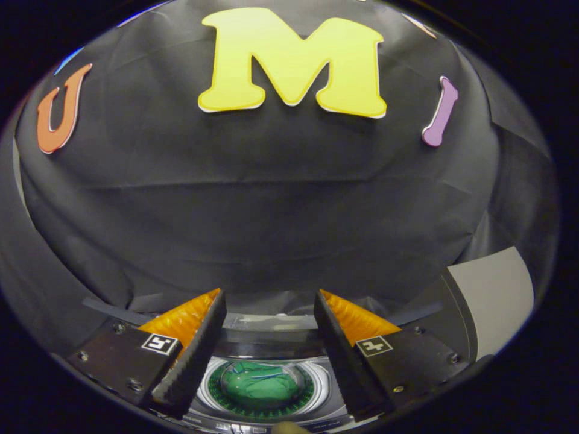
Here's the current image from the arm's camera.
| farther target (the spot at pixel x=222, y=234, the spot at pixel x=419, y=259) | the spot at pixel x=419, y=259 |
| camera range to the booth wall @ x=245, y=199 | 38.5 cm |
| the booth wall @ x=245, y=199 to the spot at pixel x=287, y=186 straight line | 9.0 cm |
| range to the spot at pixel x=167, y=90 | 21.1 cm |
| the spot at pixel x=287, y=186 camera range | 38.3 cm |
| depth at the spot at pixel x=378, y=260 | 58.2 cm |
| the spot at pixel x=321, y=273 depth value | 56.2 cm |
| depth at the spot at pixel x=207, y=337 | 8.2 cm |
